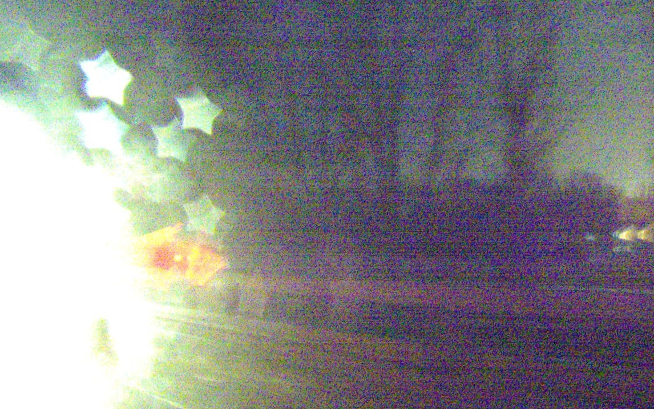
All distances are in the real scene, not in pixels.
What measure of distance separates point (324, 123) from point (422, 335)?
1021 cm

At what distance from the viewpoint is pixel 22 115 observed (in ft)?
58.4

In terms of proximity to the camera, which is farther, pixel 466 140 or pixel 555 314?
pixel 555 314

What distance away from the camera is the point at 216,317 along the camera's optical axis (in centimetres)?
1690

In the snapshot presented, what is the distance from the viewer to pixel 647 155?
1636cm

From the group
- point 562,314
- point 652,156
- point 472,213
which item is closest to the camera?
point 652,156

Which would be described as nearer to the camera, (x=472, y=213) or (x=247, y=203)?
(x=247, y=203)

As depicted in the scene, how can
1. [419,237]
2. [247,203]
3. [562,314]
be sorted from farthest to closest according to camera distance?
[562,314] → [419,237] → [247,203]

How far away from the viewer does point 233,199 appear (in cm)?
2177

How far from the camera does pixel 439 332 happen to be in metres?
21.2

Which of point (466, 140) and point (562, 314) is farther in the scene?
point (562, 314)

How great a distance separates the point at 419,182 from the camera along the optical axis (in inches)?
942

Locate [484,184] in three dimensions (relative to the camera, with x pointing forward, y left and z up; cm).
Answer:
(2441, -687, 83)

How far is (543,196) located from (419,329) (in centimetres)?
1222

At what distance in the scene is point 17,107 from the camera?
58.0 feet

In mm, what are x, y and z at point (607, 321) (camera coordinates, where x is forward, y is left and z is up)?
(31356, -16118, -6484)

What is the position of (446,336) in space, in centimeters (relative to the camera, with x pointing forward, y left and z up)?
(1956, -422, -451)

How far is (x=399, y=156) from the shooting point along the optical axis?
22.6m

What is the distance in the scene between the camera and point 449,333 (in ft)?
68.9

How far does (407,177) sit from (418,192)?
1952mm

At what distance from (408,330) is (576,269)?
190 feet

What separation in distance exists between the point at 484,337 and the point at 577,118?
376 inches

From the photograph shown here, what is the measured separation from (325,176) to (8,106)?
11.7 meters
